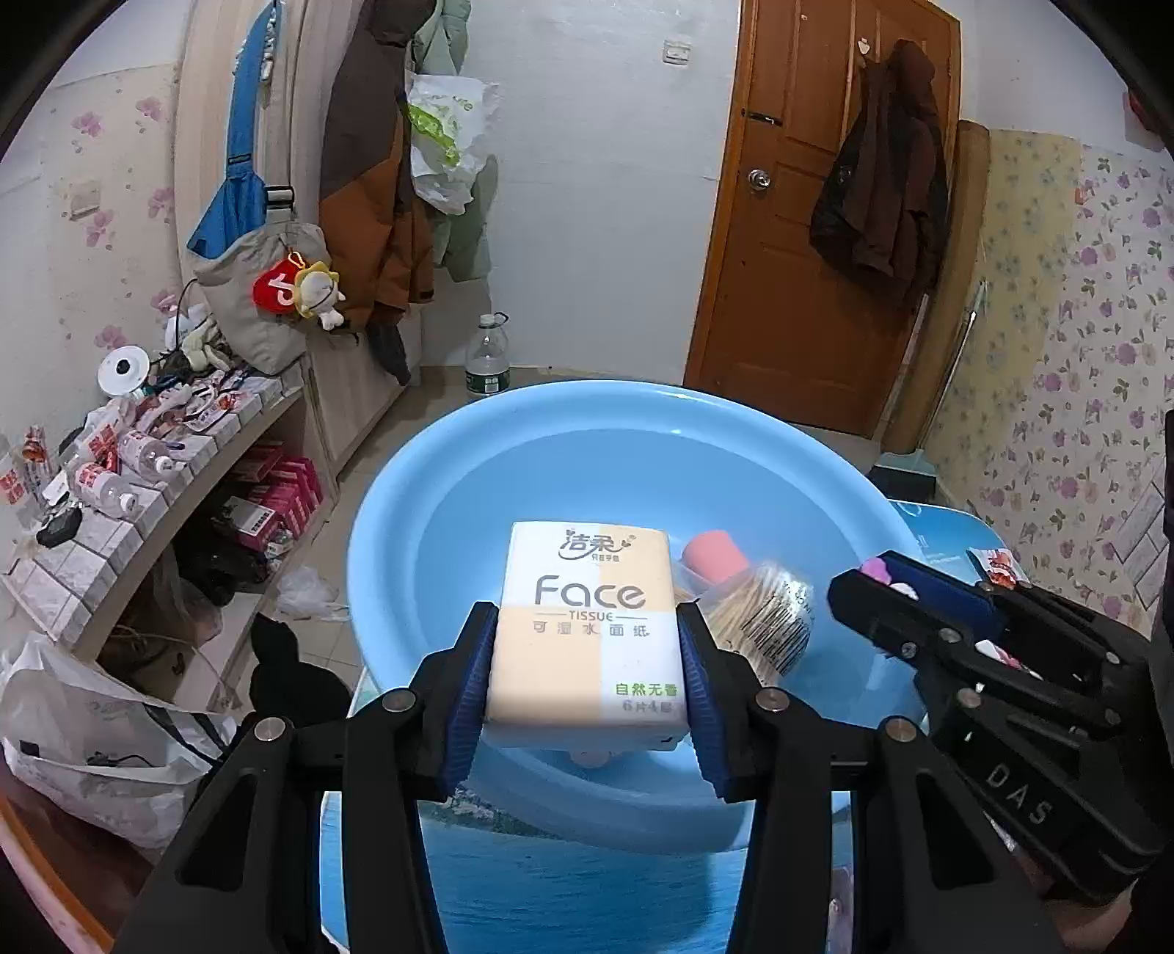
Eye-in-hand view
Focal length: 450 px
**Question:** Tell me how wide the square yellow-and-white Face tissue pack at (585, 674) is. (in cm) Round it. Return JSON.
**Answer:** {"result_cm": 4}

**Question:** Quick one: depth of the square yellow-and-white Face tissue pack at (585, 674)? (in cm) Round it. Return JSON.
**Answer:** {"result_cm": 10}

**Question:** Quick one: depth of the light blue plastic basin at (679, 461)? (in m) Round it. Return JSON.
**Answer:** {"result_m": 0.28}

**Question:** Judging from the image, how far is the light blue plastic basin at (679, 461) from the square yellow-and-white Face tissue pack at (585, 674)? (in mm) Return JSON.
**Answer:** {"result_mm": 203}

